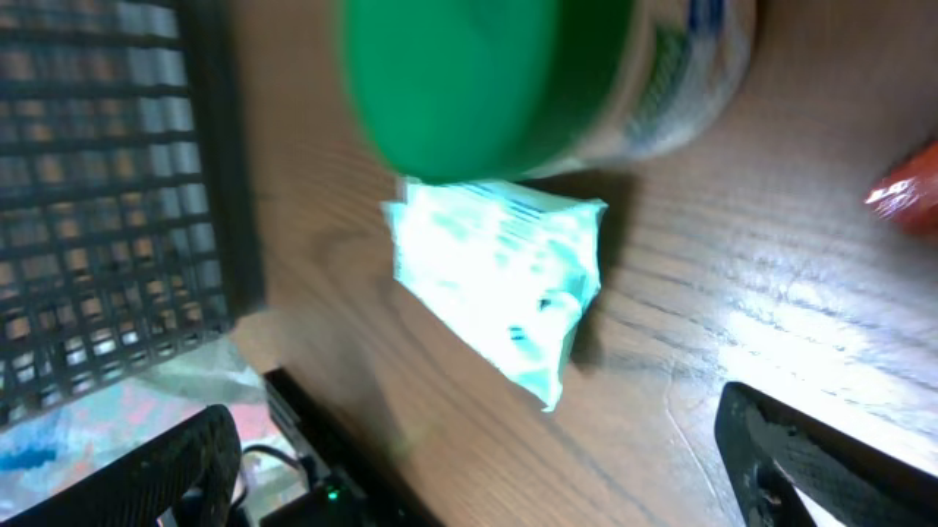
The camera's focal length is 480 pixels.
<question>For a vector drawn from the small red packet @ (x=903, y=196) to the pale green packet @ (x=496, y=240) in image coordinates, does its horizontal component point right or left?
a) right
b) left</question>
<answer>b</answer>
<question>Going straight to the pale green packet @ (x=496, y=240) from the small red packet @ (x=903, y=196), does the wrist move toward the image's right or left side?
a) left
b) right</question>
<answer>a</answer>
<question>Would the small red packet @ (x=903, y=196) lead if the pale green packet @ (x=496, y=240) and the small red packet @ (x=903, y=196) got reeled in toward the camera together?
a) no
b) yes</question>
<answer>b</answer>
